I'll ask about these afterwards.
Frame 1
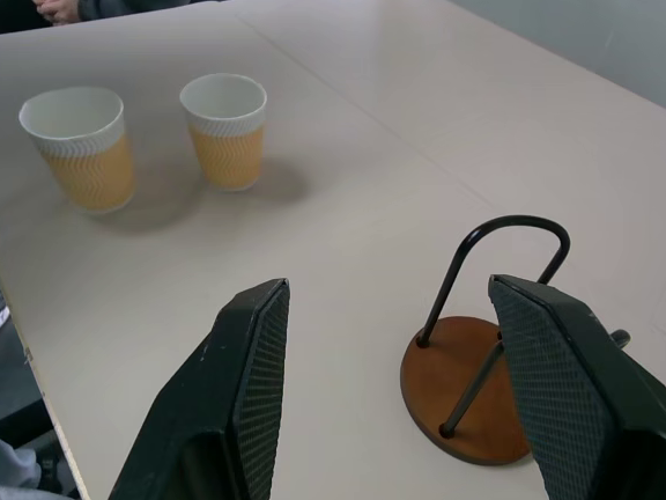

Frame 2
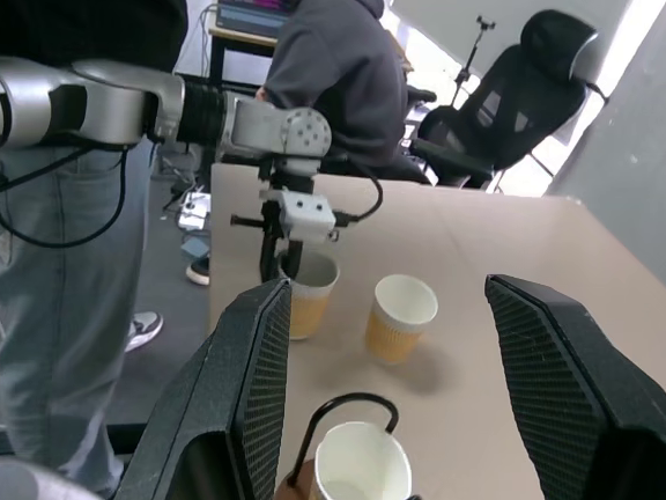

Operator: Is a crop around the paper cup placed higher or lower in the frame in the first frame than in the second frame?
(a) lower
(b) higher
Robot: (b) higher
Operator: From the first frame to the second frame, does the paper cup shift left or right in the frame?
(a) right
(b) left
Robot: (a) right
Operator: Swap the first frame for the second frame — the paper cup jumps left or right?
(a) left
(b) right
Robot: (b) right
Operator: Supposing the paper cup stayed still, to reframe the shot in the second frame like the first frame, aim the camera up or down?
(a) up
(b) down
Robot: (b) down
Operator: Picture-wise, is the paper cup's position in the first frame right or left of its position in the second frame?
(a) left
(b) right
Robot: (a) left
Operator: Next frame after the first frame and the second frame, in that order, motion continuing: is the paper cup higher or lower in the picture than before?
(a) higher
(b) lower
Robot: (b) lower
